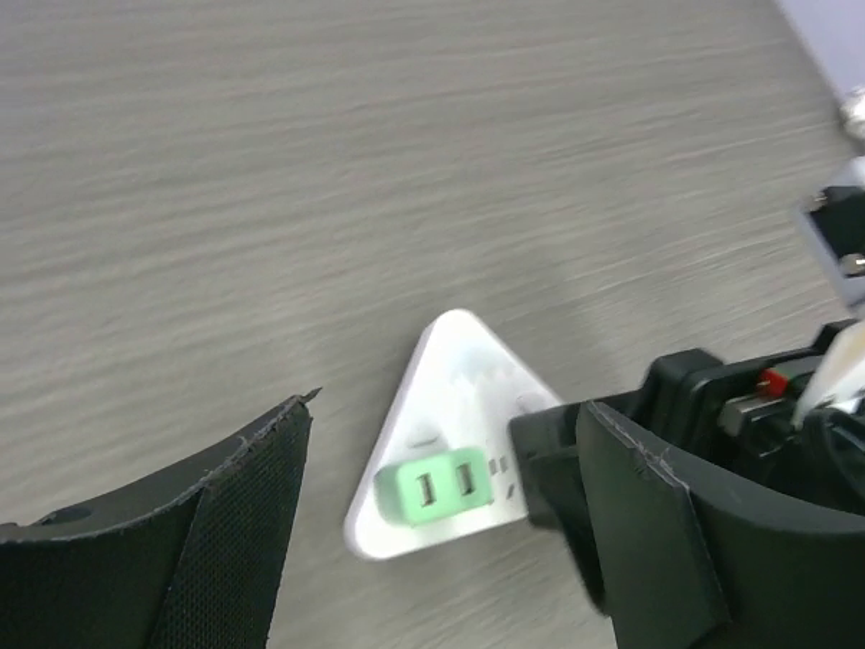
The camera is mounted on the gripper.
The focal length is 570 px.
Tell me how much farther the gripper must advance to line up with the green plug.
(1) 0.009 m
(2) 0.059 m
(3) 0.017 m
(4) 0.032 m
4
Report the distance the socket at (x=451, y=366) lies ahead of the fingertips along the gripper's heading.
(1) 0.102 m
(2) 0.050 m
1
Determine the left-right offset of the green plug from the fingertips. (Unit: meters)
Left: 0.008 m.
